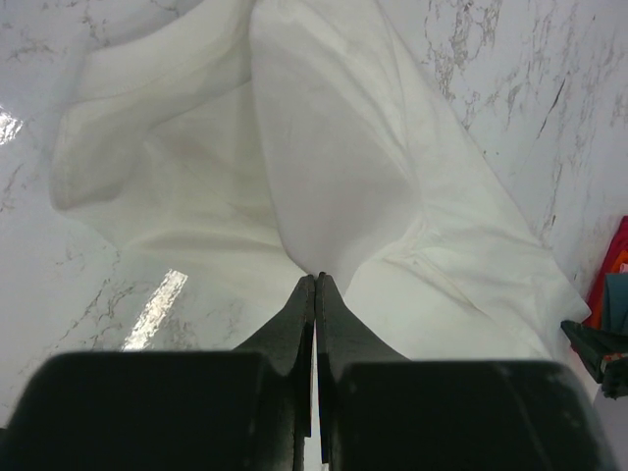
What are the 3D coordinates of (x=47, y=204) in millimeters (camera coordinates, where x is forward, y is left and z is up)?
(198, 142, 17)

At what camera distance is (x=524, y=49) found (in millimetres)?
403

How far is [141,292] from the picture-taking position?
23.2 cm

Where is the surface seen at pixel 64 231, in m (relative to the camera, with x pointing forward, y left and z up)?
(0.204, 0.137, 0.003)

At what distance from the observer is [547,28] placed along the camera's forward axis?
420 mm

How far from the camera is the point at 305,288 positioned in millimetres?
123

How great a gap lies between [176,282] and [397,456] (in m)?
0.23

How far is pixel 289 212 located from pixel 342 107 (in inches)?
3.18

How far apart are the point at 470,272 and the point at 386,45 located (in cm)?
23.7

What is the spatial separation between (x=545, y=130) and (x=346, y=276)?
332 mm

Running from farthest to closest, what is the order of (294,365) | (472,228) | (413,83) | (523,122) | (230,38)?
(523,122), (472,228), (413,83), (230,38), (294,365)

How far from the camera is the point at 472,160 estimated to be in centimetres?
37.1

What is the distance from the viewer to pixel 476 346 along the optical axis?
438 millimetres

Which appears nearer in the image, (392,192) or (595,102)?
(392,192)

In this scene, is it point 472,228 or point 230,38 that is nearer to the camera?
point 230,38

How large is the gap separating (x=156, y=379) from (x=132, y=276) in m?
0.22

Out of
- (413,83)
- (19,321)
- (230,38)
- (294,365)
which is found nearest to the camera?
(294,365)

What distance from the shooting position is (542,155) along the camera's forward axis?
1.501 ft

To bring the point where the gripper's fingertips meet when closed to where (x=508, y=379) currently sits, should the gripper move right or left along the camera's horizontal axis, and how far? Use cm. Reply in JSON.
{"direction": "right", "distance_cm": 1.8}

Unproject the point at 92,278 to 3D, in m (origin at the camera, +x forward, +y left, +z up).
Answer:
(0.216, 0.128, -0.023)

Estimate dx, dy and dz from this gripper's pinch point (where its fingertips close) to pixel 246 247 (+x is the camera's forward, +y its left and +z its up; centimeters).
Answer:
(10.7, 4.7, 1.1)

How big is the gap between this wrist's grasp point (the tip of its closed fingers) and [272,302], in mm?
137

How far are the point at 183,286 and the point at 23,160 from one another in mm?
108

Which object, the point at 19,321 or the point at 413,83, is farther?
the point at 413,83

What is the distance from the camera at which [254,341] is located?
8.4 cm

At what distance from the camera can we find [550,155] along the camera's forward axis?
1.539 feet

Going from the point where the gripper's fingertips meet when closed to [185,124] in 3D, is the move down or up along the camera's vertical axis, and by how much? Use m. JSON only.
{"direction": "up", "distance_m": 0.086}
